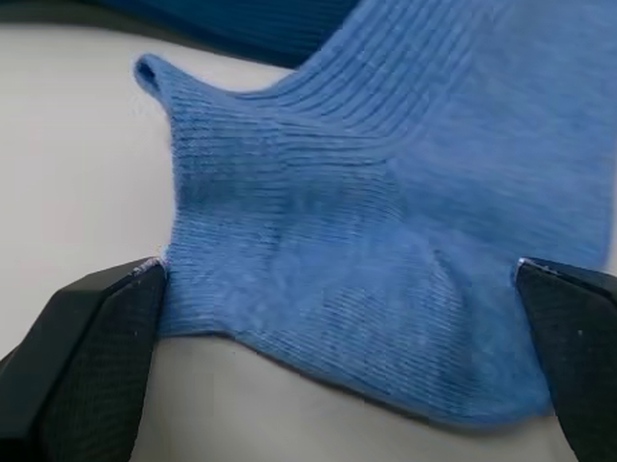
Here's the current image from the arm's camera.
<question>Between point (510, 102) and the cuff near (230, 169), what's closest to the camera?
a. the cuff near (230, 169)
b. point (510, 102)</question>
<answer>a</answer>
<question>Between point (106, 450) and point (285, 156), which is at greater depth?
a. point (106, 450)
b. point (285, 156)</question>
<answer>b</answer>
<question>Please estimate how far the cuff near (230, 169) lies from point (106, 450).
a. 52 millimetres
b. 25 millimetres
c. 17 millimetres
d. 36 millimetres</question>
<answer>a</answer>
<question>Point (574, 348) to point (551, 300), how far?</question>
<answer>9 millimetres.</answer>
<question>I want to know how far point (510, 102) is from point (235, 163).
a. 568 millimetres
b. 292 millimetres
c. 77 millimetres
d. 150 millimetres</question>
<answer>c</answer>
<question>Pick the nearer of point (551, 300) and point (546, 216).
a. point (546, 216)
b. point (551, 300)</question>
<answer>b</answer>
